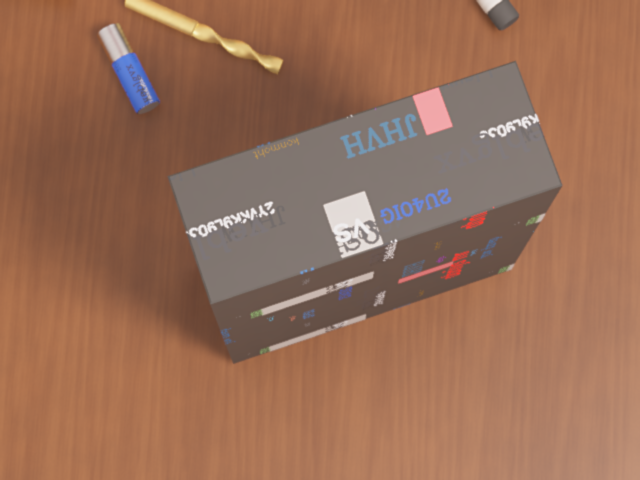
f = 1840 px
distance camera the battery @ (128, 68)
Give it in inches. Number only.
39.5
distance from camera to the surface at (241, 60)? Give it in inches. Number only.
40.1
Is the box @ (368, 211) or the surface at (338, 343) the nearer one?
box @ (368, 211)
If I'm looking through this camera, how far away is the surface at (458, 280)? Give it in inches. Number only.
38.1
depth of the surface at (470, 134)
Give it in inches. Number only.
31.1
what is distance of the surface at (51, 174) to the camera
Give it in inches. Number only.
39.6
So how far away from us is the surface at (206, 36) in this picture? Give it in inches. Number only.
40.0
